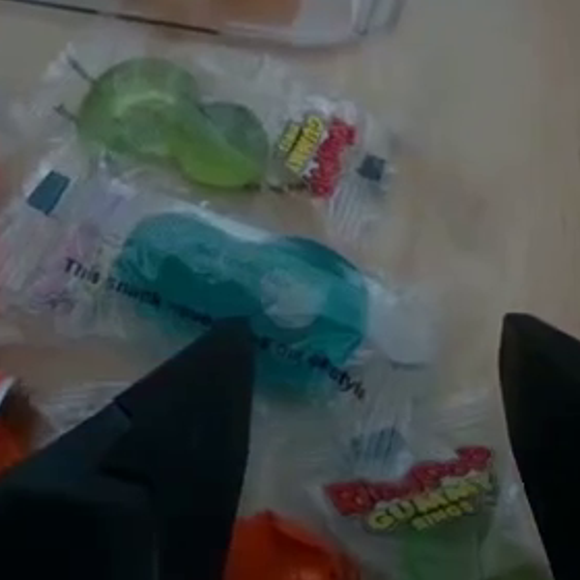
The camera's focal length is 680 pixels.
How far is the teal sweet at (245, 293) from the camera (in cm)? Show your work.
Physical span ≈ 4.4 cm
Edges: (128, 238), (356, 346)
Apparent span = √((356 - 128)² + (346 - 238)²) = 252 px
Depth = focal length · physical span / apparent span = 680 · 4.4 / 252 = 11.9 cm
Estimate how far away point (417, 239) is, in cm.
13.6
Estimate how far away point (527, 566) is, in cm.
10.0
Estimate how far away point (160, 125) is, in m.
0.14
